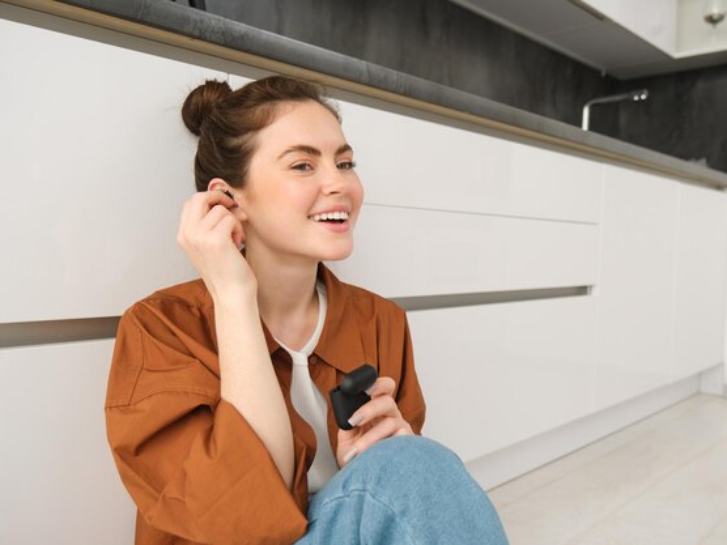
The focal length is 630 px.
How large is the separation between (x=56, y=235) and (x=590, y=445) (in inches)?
70.9

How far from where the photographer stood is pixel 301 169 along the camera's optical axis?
0.85 metres

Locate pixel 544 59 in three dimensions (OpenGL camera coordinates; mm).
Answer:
(773, 910, -2686)

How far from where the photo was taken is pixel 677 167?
7.30ft

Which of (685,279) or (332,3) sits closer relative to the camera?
(332,3)

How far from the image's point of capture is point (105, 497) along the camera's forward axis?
875 millimetres

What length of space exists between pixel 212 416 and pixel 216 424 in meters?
0.04

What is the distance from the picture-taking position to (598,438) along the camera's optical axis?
6.95 feet

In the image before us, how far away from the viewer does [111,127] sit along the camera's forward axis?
33.5 inches

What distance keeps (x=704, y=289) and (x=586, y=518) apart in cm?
145

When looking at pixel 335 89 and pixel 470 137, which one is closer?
pixel 335 89

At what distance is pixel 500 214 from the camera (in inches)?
60.0

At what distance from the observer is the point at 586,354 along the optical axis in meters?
1.88

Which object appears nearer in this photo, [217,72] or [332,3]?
[217,72]

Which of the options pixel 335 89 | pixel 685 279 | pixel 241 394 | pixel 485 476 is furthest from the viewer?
pixel 685 279

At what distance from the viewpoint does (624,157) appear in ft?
6.42

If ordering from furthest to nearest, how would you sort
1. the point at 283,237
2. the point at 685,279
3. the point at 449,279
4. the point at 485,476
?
the point at 685,279 > the point at 485,476 > the point at 449,279 > the point at 283,237

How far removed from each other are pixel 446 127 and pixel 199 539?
991 mm

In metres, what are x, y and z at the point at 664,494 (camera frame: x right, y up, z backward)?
(0.79, -0.58, -1.65)

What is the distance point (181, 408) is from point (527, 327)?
1.15 m

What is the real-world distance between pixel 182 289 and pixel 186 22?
369 millimetres

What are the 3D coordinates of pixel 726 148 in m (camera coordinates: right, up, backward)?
(1.67, 0.57, -2.89)

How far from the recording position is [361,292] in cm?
102
